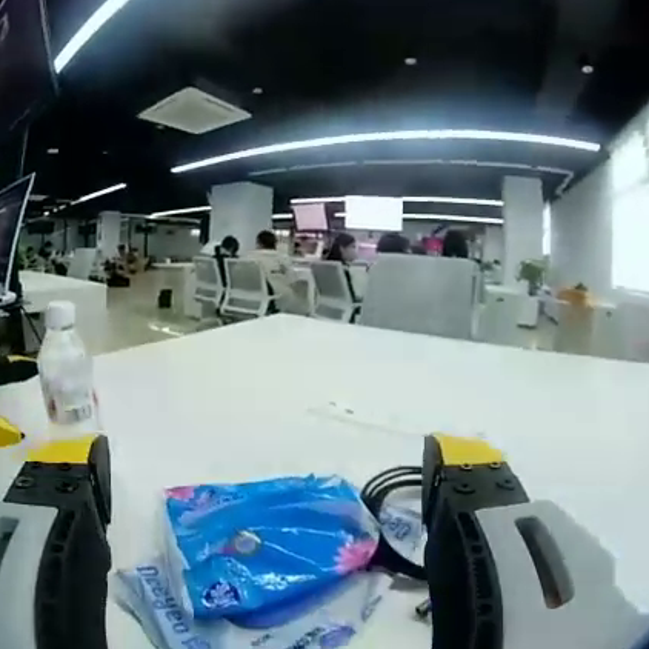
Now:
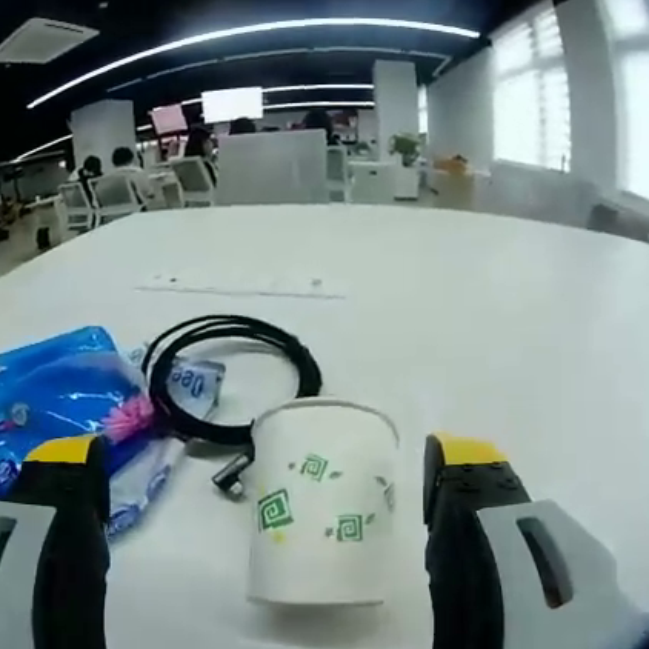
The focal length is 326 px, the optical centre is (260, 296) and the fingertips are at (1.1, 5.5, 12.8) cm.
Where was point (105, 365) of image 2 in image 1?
[341, 512]
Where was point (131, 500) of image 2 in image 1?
[342, 622]
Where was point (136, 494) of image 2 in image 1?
[347, 617]
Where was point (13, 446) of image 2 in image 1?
[233, 570]
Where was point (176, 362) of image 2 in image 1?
[384, 507]
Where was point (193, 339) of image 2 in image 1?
[394, 486]
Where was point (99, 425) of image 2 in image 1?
[327, 562]
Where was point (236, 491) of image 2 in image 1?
[428, 617]
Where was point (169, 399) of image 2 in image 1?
[386, 542]
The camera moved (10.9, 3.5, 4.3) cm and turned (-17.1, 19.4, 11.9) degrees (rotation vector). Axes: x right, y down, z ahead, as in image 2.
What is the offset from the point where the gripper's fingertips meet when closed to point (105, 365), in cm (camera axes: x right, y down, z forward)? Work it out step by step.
Match in image 1: (341, 512)
Lens distortion: too large to triangulate
Estimated depth ≈ 18.7 cm
Right of the camera ≈ -9.9 cm
Down from the camera ≈ 4.4 cm
From the fingertips = (right, down, depth) - fingertips = (-9.9, 4.4, 18.7) - (1.1, 5.5, 12.8) = (-11.0, -1.1, 5.9) cm
Would the fingertips close on that exact spot? no
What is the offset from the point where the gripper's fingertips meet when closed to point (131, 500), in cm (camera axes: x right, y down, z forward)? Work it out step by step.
Match in image 1: (342, 622)
Lens distortion: too large to triangulate
Estimated depth ≈ 14.6 cm
Right of the camera ≈ -7.3 cm
Down from the camera ≈ 11.5 cm
From the fingertips = (right, down, depth) - fingertips = (-7.3, 11.5, 14.6) - (1.1, 5.5, 12.8) = (-8.4, 6.0, 1.8) cm
Would the fingertips close on that exact spot? no
